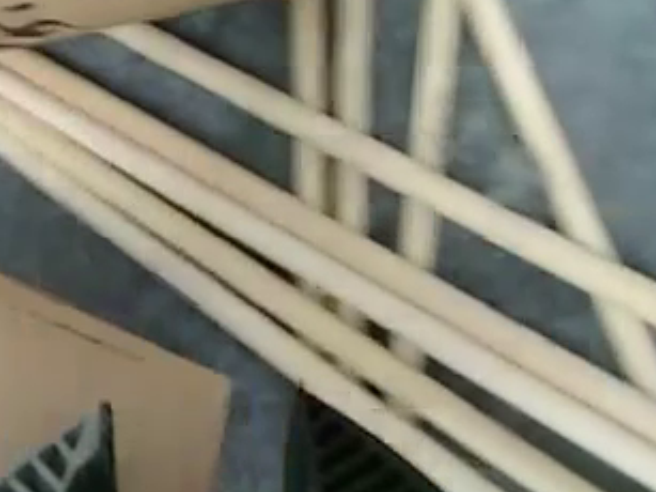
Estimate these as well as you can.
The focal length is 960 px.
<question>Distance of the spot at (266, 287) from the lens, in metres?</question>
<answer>0.160 metres</answer>
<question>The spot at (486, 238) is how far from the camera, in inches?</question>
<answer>6.2 inches</answer>
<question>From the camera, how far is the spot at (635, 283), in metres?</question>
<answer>0.149 metres</answer>
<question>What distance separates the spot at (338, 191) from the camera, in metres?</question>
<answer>0.161 metres</answer>
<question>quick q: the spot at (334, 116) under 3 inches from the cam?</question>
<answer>nope</answer>
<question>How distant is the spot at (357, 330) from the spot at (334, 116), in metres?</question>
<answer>0.036 metres</answer>
